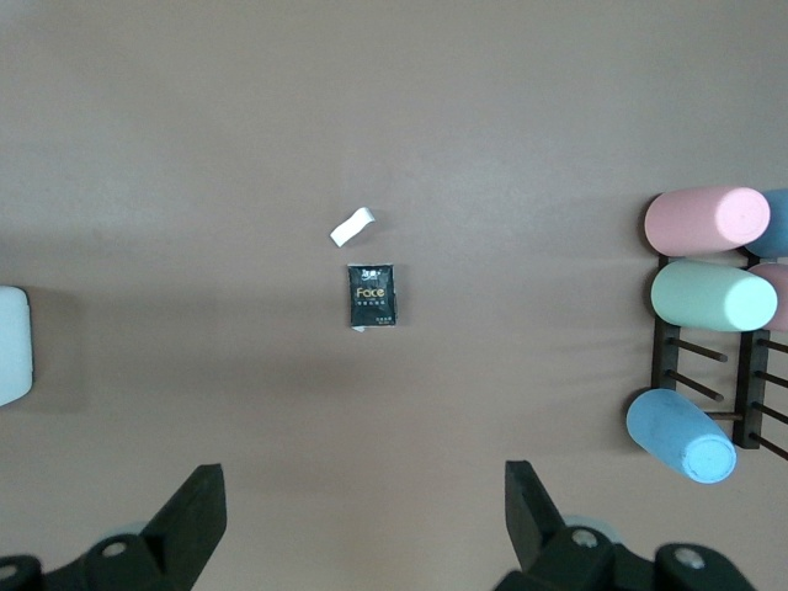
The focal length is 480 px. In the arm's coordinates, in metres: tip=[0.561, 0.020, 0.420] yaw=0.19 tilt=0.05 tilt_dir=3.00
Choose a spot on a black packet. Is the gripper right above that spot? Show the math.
Black packet: at (373, 296)
Where the gripper would land: (400, 311)
Gap right in the image ≈ -0.029 m
Gap up in the image ≈ 0.022 m
Image right, in the arm's axes = (cos(yaw), sin(yaw)) = (cos(0.19), sin(0.19)) = (0.982, 0.189)
Image up, in the arm's axes = (-sin(yaw), cos(yaw)) = (-0.189, 0.982)
Move = gap right × image right + gap up × image up = -0.029 × (0.982, 0.189) + 0.022 × (-0.189, 0.982) = (-0.033, 0.016) m
Target = tip + move = (0.561, 0.020) + (-0.033, 0.016) = (0.528, 0.036) m
Distance to move = √((-0.033)² + 0.016²) = 0.037 m
Lined up (within 0.02 m)? 0.037 ≥ 0.02, so no
